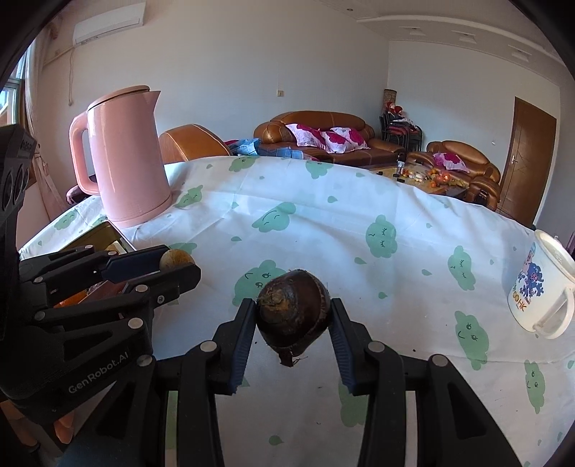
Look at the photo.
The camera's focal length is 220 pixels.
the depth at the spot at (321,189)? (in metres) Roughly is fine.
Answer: 0.31 metres
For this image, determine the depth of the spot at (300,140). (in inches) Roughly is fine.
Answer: 84 inches
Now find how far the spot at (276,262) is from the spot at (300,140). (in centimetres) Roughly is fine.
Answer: 222 centimetres
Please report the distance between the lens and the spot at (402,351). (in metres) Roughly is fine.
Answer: 0.14 metres
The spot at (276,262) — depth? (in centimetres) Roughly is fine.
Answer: 23 centimetres
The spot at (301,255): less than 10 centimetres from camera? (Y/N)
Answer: N
